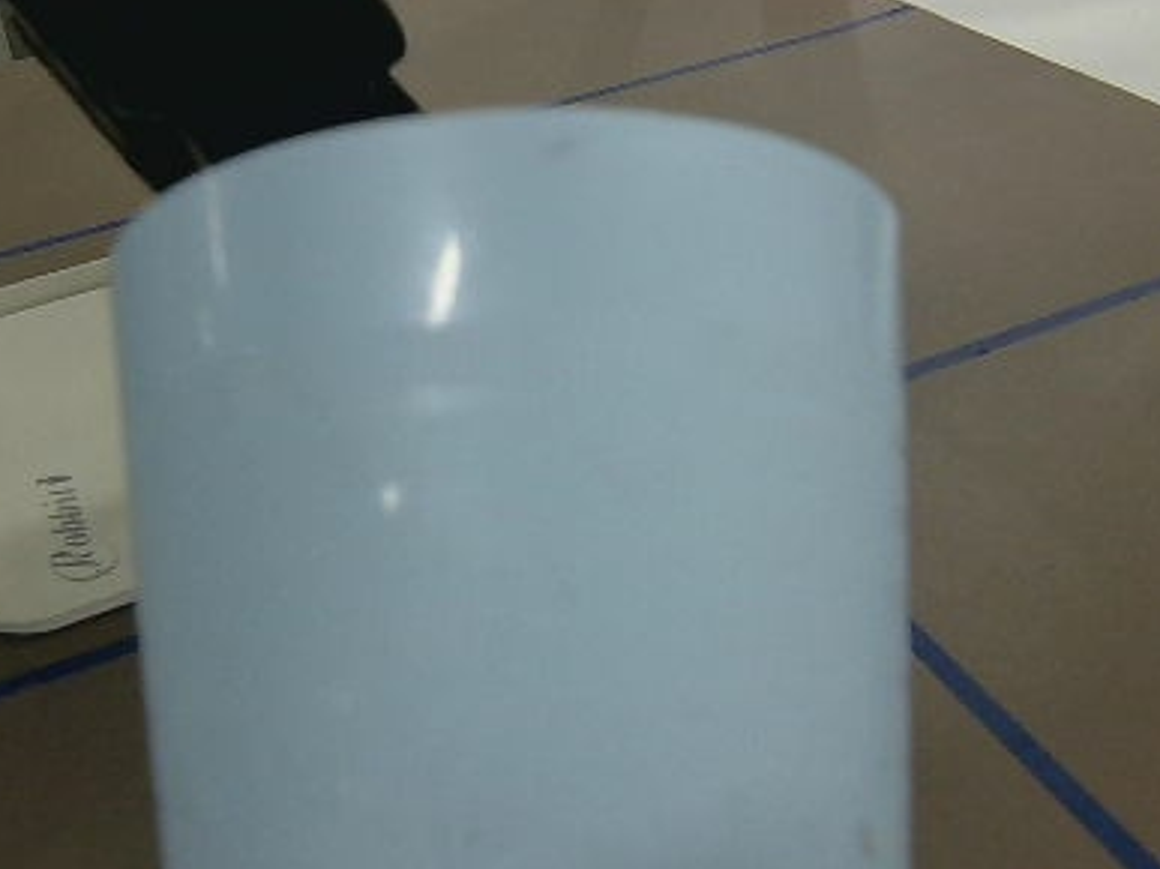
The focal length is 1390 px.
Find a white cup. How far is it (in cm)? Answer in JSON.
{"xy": [517, 403], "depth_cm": 12.9}
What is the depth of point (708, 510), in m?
0.13
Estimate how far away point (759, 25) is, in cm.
106.1
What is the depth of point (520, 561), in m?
0.13
